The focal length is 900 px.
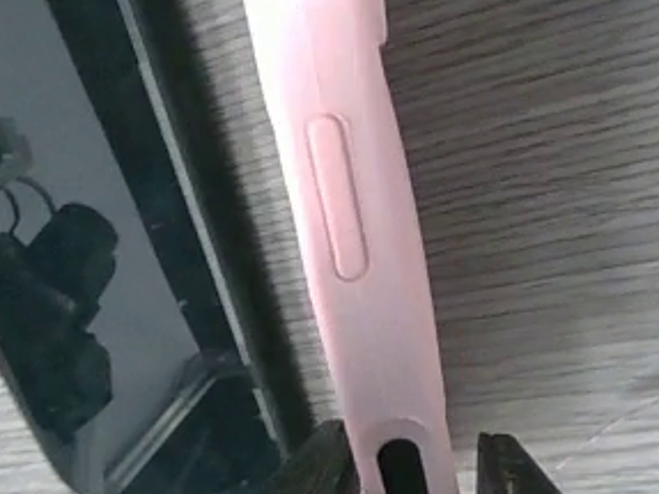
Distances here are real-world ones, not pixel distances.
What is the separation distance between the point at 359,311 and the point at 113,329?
9.8 centimetres

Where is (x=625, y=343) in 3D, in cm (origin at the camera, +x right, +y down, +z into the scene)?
(5.5, 1.8, 16.2)

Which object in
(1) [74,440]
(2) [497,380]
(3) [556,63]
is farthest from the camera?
(1) [74,440]

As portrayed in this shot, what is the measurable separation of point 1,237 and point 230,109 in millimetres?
62

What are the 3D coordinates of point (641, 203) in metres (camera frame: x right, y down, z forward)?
(0.053, -0.007, 0.150)

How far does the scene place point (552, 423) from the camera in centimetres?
17.7

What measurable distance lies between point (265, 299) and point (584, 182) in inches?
2.86

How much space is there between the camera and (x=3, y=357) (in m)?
0.220

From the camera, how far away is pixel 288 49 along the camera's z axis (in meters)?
0.110

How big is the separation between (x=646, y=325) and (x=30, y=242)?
0.128 m

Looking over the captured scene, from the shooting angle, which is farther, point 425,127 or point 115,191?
point 115,191

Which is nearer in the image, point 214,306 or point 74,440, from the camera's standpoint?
point 214,306

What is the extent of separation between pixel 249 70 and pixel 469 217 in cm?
4.9

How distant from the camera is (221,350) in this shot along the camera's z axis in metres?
0.191

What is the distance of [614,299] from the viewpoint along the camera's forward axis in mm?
160

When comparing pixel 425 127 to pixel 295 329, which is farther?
pixel 295 329

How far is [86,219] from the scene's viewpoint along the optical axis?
0.190 meters

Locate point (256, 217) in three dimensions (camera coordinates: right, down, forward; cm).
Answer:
(-1.4, -0.6, 18.6)

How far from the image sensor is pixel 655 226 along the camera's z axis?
0.494 ft

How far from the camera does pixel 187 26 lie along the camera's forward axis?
0.173m

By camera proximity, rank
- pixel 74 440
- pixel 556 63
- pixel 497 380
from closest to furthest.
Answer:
pixel 556 63, pixel 497 380, pixel 74 440

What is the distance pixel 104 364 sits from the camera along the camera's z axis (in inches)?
8.15
